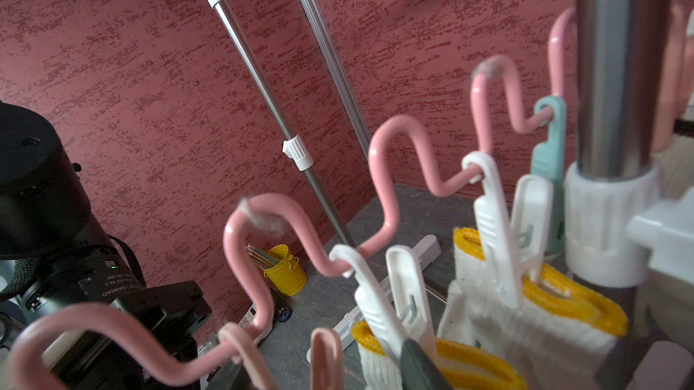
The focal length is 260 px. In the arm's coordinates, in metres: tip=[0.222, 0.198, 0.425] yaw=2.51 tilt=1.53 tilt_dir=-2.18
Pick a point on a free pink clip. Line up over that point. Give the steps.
Free pink clip: at (323, 382)
Going straight down, the gripper lands at: (328, 357)
Offset right in the picture ≈ -0.006 m
Offset up in the picture ≈ -0.004 m
Picture right, in the arm's axes = (cos(yaw), sin(yaw)) = (cos(2.51), sin(2.51)) = (-0.807, 0.590)
Picture up, in the arm's axes = (-sin(yaw), cos(yaw)) = (-0.590, -0.807)
Move = offset right × picture right + offset up × picture up = -0.006 × (-0.807, 0.590) + (-0.004) × (-0.590, -0.807) = (0.007, 0.000) m
New position = tip + move = (0.222, 0.198) + (0.007, 0.000) = (0.229, 0.198) m
Distance to move = √(0.007² + 0.000²) = 0.007 m
Lined up before moving (within 0.02 m)? 0.007 < 0.02, so yes
